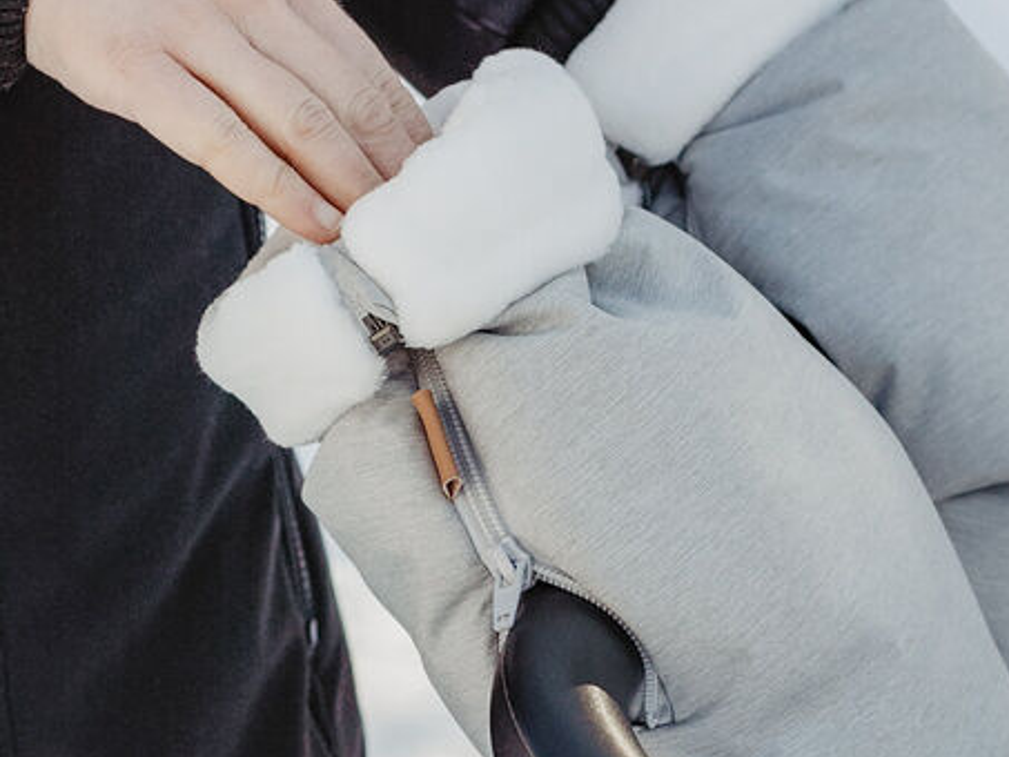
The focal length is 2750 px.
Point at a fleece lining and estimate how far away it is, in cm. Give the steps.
Location: (424, 246)
Endpoints: (228, 388), (593, 112)
Size in the image = √((593 - 228)² + (388 - 112)²) = 458 px
True size ≈ 12.9 cm
Distance = focal length × true size / size in the image = 2750 × 12.9 / 458 = 77.5 cm
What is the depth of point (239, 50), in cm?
76.7
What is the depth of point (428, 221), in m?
0.76
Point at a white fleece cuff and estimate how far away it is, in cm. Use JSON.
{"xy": [704, 27], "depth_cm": 90.5}
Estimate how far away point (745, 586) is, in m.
0.77
